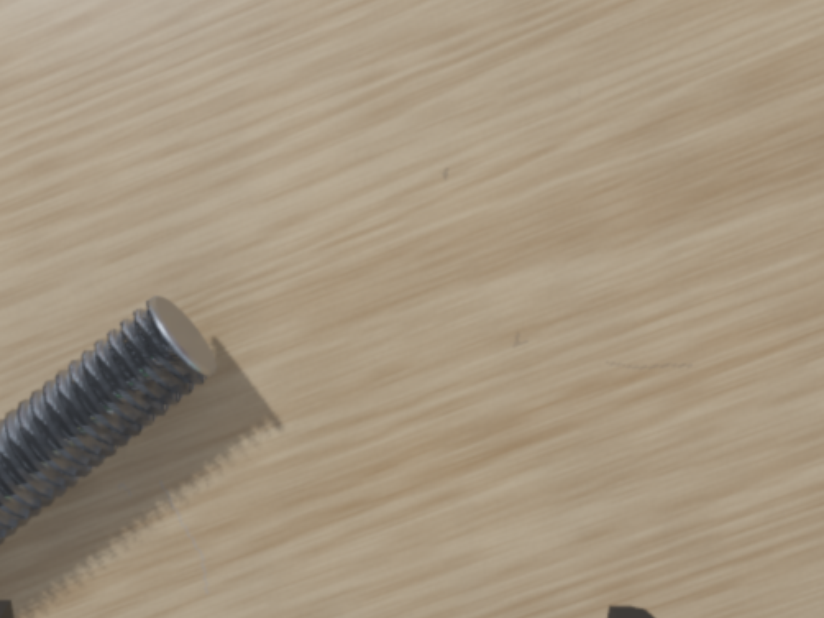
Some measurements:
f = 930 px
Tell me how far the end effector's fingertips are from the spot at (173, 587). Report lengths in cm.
9.8
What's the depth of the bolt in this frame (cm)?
17.6
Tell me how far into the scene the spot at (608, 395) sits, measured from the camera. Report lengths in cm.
19.1
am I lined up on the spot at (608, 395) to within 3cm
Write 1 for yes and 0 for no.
0
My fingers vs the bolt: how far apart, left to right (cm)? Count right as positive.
-5.9
